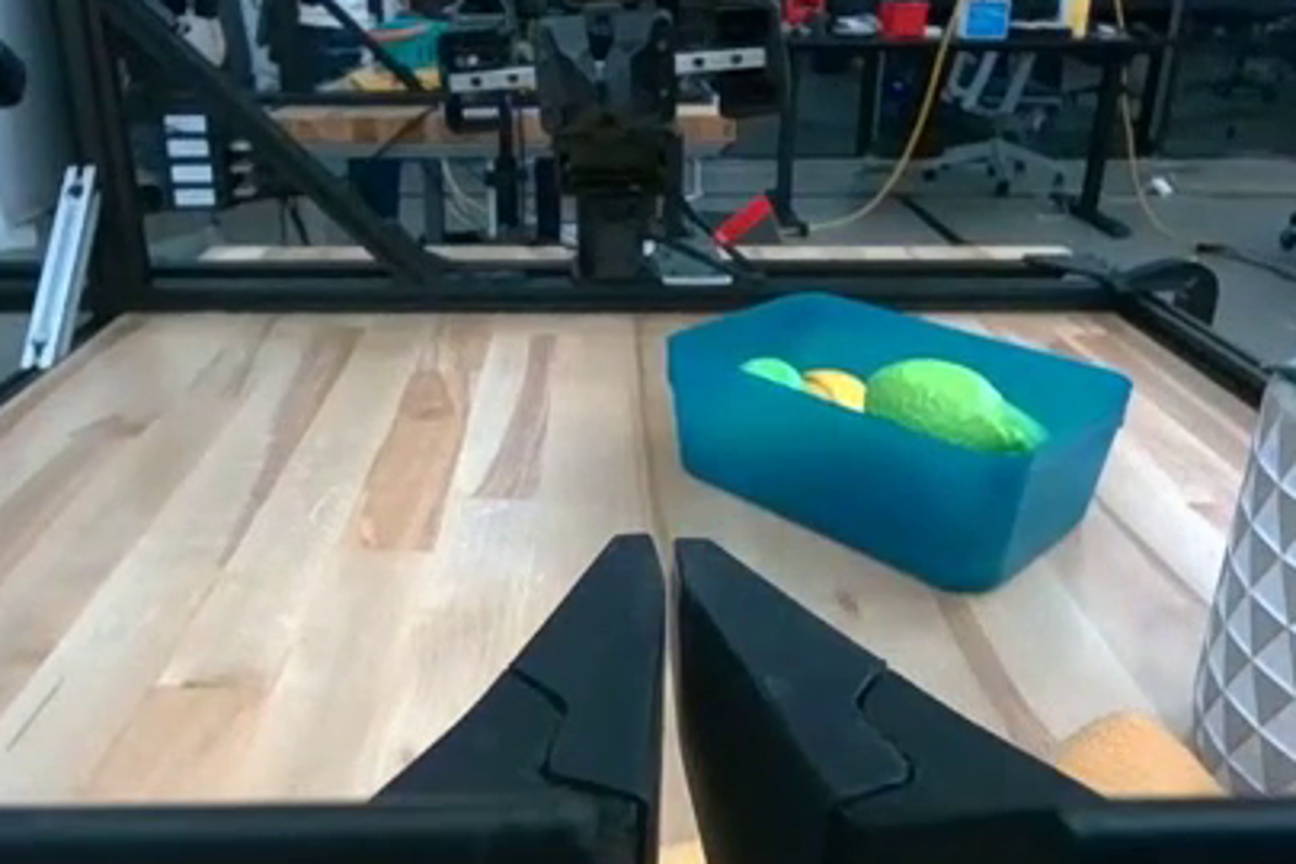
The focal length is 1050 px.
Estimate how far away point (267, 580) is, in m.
0.434
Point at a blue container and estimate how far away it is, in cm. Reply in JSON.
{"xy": [955, 513], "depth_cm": 41.3}
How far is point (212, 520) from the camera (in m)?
0.480
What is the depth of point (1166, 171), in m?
4.679
